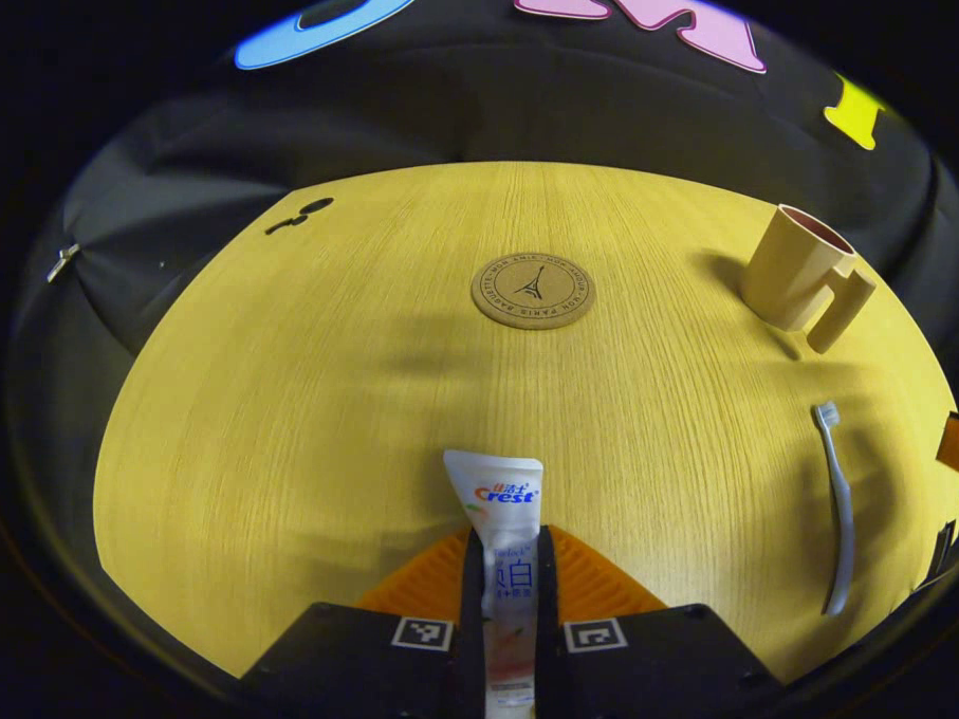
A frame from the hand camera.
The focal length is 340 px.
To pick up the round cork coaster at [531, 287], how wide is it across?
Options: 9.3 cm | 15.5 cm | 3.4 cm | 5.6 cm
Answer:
9.3 cm
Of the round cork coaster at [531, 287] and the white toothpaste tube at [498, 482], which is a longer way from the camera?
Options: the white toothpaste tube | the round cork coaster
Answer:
the round cork coaster
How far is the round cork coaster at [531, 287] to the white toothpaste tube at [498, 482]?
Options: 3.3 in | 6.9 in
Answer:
6.9 in
